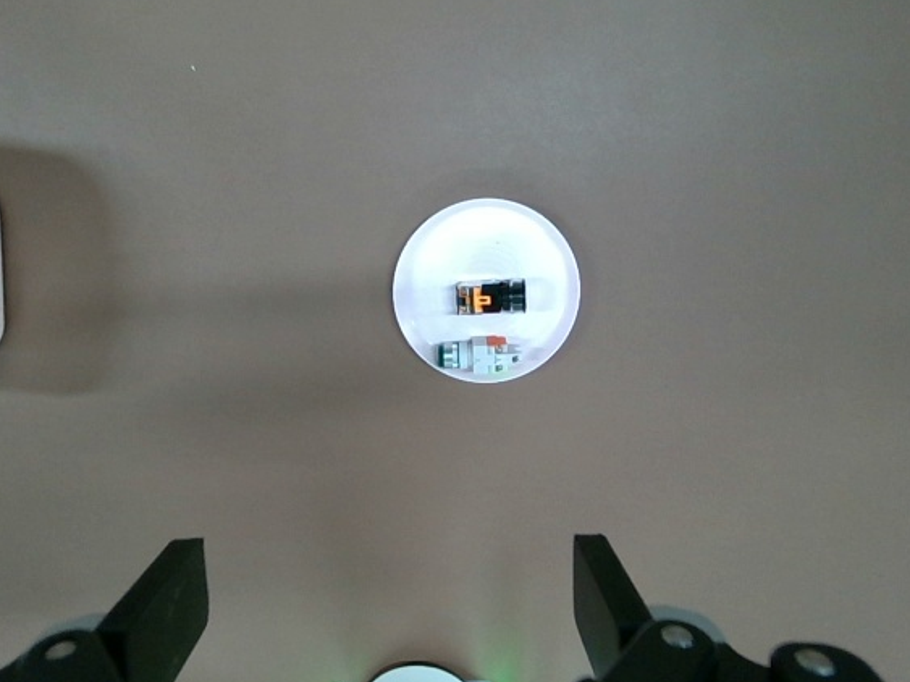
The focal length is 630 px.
1. Checking: how far is the plate located at column 485, row 238 from my camera right now? Roughly is fine.
62 centimetres.
2. What's the plate located at column 485, row 238's width? Roughly is fine.
18 centimetres.
